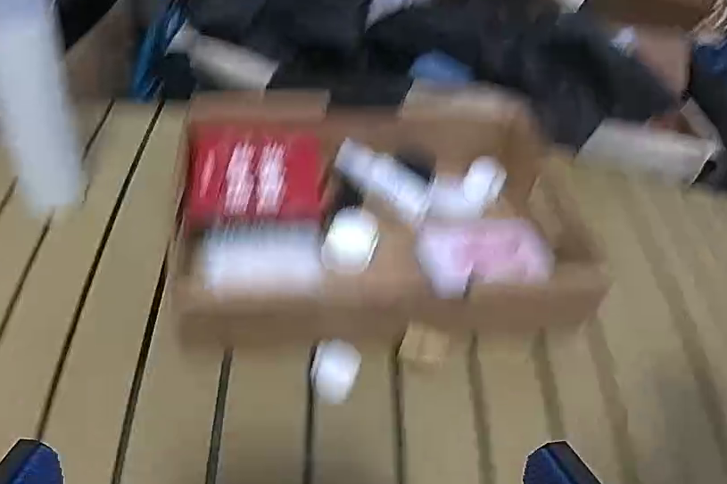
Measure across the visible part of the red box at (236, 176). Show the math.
Actual size ≈ 11.6 cm
Opposite edges: (185, 176), (328, 176)
Apparent size = 328 - 185 = 143 px
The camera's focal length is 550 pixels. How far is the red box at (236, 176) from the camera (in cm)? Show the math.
Depth = focal length · actual size / apparent size = 550 · 11.6 / 143 = 44.6 cm
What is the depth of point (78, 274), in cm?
41.2
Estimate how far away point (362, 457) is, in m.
0.331
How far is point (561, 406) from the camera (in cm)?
35.9
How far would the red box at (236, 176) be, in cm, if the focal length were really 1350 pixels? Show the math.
Depth = focal length · actual size / apparent size = 1350 · 11.6 / 143 = 109.5 cm
